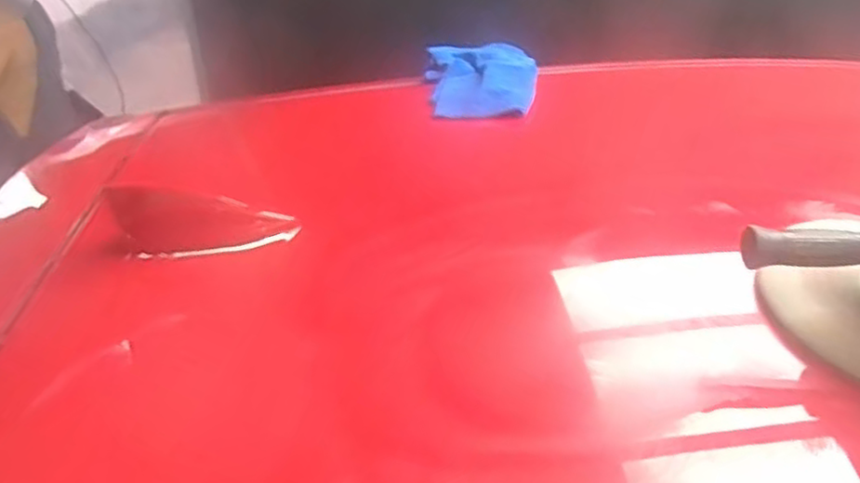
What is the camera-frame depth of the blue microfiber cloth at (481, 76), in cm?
109.4
